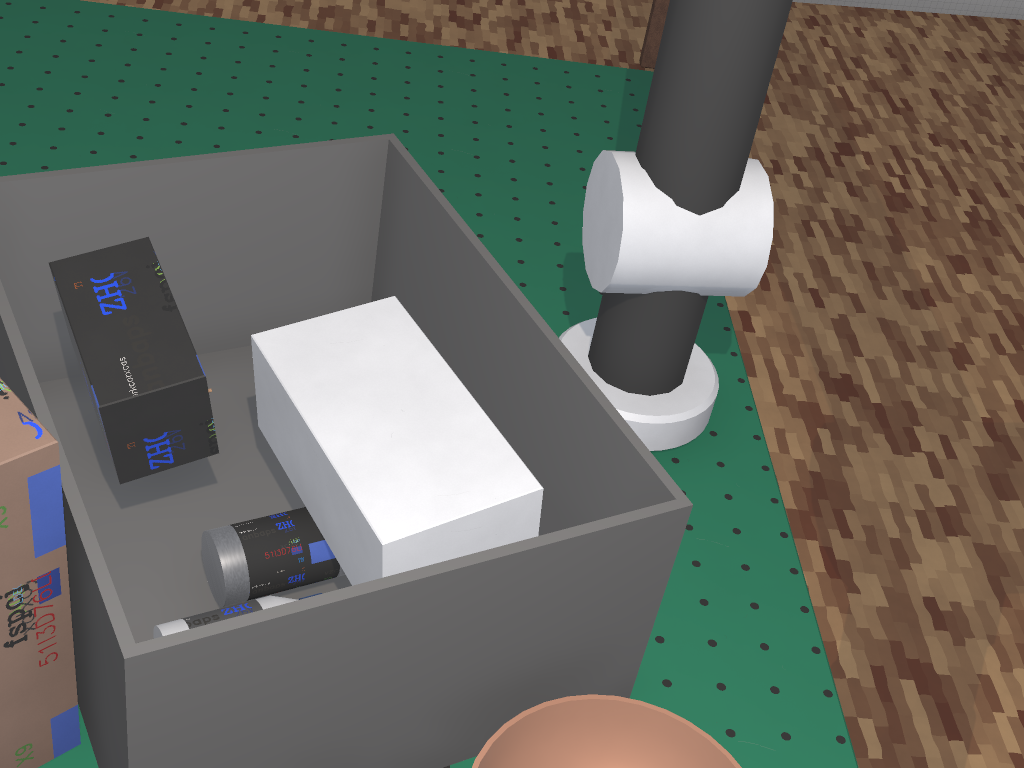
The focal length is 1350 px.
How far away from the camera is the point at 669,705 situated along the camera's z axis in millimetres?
827

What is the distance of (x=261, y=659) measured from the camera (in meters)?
0.629

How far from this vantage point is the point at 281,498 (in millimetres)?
909

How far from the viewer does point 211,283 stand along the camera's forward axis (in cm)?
97.6

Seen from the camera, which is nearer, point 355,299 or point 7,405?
point 7,405

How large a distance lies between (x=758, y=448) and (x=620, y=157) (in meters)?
0.260

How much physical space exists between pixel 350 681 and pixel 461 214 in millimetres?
631

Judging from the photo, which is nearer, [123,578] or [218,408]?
[123,578]

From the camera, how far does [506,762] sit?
2.391 ft

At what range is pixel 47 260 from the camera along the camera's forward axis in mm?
902

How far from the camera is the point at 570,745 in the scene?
0.752 metres

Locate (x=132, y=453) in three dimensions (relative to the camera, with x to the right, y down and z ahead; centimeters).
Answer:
(-22.6, 4.1, 80.7)

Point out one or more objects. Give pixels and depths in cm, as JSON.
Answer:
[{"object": "box", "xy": [136, 359], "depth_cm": 78.6}]

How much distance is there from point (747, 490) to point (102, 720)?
1.633ft

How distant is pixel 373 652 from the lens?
66.6 cm

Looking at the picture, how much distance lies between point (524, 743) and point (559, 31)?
2951 mm

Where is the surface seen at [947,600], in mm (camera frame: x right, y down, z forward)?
(667, 332, 2072)

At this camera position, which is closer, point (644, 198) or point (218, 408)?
point (644, 198)
